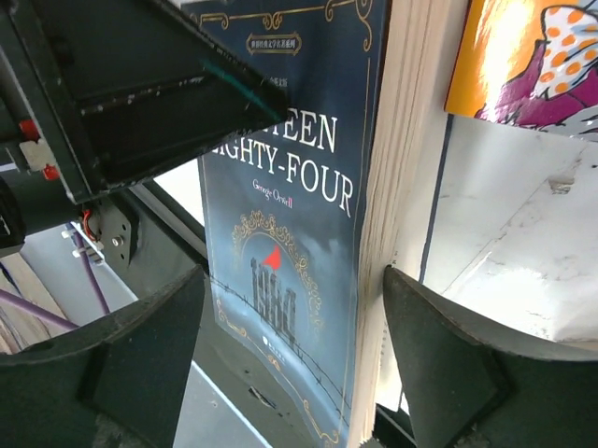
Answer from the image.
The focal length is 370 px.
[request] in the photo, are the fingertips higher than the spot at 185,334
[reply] Yes.
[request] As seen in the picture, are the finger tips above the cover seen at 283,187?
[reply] No.
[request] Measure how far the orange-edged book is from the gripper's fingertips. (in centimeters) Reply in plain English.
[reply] Distance is 10.9 cm.
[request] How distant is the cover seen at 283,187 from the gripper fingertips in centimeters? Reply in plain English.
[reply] It measures 4.4 cm.
